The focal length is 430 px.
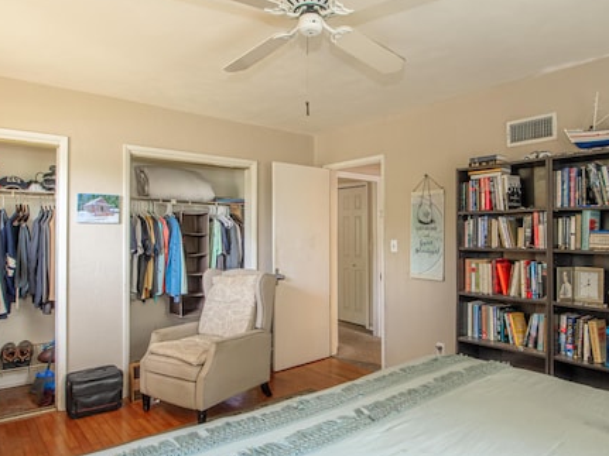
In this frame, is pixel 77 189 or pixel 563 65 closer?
pixel 563 65

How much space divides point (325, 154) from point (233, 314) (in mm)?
2074

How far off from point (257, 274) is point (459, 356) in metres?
1.73

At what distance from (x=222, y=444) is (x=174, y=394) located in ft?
5.99

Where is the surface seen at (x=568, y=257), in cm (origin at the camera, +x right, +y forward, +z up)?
(169, 270, -19)

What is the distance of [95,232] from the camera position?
3.39m

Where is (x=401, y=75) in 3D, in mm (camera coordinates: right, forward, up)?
(673, 2981, 1042)

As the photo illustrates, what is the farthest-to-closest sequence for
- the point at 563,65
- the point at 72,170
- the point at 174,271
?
the point at 174,271 > the point at 72,170 > the point at 563,65

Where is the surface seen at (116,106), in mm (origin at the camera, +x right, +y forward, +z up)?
(-1480, 3522, 956)

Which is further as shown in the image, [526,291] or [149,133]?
[149,133]

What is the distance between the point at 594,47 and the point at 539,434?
2.28 meters

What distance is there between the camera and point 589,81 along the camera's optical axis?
107 inches

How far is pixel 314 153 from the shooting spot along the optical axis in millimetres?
4782

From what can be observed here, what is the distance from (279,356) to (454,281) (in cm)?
180

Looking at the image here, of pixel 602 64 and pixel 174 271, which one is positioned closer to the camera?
pixel 602 64

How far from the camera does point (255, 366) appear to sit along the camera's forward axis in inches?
126

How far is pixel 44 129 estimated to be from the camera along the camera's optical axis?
10.5 ft

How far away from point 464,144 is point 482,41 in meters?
1.03

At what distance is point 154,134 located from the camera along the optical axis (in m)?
3.70

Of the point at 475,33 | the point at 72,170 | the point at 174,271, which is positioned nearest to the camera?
the point at 475,33

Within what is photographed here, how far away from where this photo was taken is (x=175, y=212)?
14.2 feet

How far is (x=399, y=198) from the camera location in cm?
387

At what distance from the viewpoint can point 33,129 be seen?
10.4 ft
